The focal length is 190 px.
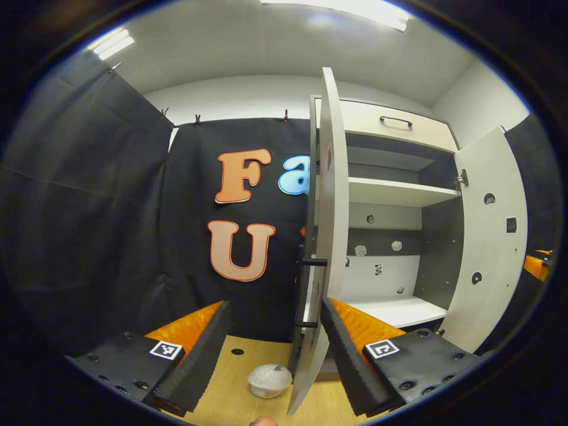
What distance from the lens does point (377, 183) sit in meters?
0.263

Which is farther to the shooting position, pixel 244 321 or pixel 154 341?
pixel 244 321

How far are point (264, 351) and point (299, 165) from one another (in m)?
0.358

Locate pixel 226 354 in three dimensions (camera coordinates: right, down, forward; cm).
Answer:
(-9.3, 27.0, 22.2)

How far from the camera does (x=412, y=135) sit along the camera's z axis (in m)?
0.277

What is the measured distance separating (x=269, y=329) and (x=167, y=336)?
264mm

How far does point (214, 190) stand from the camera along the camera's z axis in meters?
0.290

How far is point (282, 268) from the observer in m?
0.279

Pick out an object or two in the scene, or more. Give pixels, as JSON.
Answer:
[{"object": "small bowl", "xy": [268, 380]}]

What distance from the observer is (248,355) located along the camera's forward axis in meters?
0.225

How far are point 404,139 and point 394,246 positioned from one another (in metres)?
0.260

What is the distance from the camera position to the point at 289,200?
0.936 ft

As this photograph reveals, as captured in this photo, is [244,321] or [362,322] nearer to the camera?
[362,322]

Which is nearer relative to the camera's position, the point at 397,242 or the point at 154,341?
the point at 154,341

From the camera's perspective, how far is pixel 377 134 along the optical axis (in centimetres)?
28.4

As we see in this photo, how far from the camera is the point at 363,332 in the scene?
7.4 cm

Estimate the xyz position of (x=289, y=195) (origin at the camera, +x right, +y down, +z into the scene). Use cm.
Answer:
(0.8, -3.0, 28.6)

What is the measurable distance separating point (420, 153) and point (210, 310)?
0.447 metres
